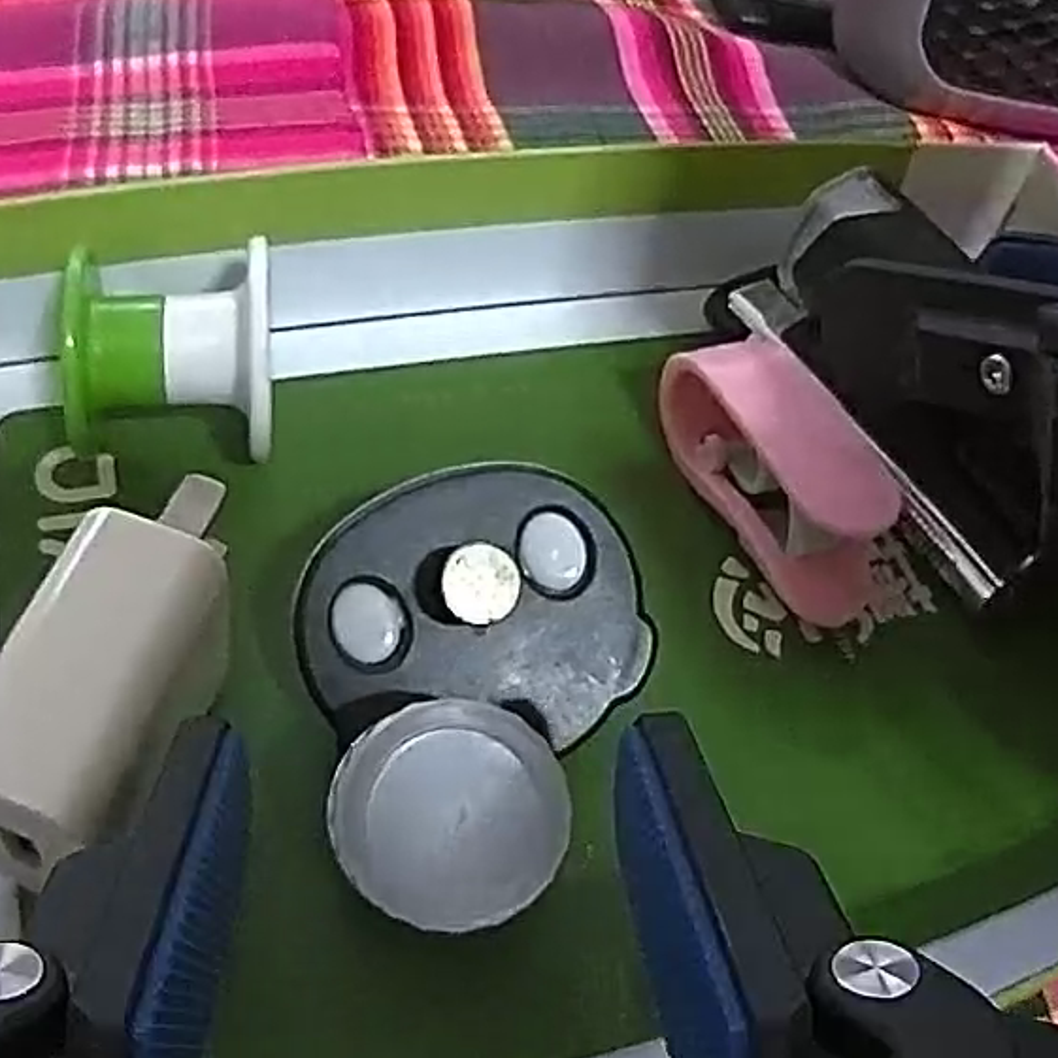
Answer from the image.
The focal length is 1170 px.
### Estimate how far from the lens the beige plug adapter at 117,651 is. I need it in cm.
I'd say 12.2 centimeters.

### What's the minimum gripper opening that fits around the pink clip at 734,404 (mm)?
Roughly 26 millimeters.

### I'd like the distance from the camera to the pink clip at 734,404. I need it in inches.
Close to 6.7 inches.

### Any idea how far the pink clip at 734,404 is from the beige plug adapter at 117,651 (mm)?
The distance is about 98 millimeters.

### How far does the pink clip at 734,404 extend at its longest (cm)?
Best guess, 4.5 centimeters.

